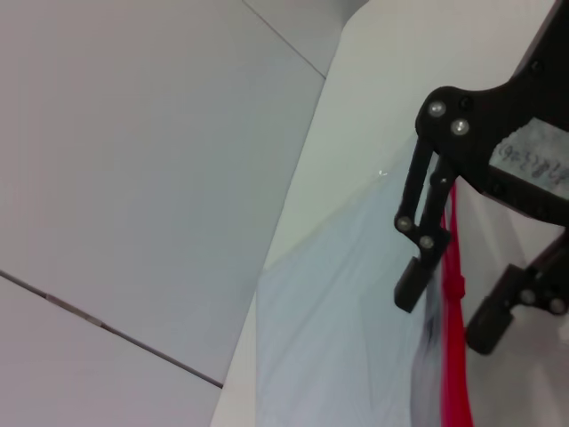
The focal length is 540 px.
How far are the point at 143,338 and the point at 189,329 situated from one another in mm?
38

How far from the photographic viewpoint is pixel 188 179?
0.462 meters

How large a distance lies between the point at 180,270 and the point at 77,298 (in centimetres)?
8.2

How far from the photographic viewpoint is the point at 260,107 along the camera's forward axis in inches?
20.76

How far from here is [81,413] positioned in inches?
14.90

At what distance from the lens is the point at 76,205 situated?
404 mm

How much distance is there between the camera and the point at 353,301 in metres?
0.356

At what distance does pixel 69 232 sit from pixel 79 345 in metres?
0.081

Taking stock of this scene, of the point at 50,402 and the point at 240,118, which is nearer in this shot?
the point at 50,402

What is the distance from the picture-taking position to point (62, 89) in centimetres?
41.5

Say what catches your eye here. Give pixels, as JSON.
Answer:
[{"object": "zipper", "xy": [455, 374]}]

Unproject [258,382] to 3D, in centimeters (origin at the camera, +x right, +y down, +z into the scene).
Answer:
(-1.5, 12.3, 40.1)

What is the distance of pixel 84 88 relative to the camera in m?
0.425

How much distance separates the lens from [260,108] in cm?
52.6

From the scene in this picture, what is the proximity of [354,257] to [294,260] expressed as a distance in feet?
0.264

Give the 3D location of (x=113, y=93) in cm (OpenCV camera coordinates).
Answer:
(-13.3, -9.8, 43.8)

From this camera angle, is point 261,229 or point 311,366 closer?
point 311,366
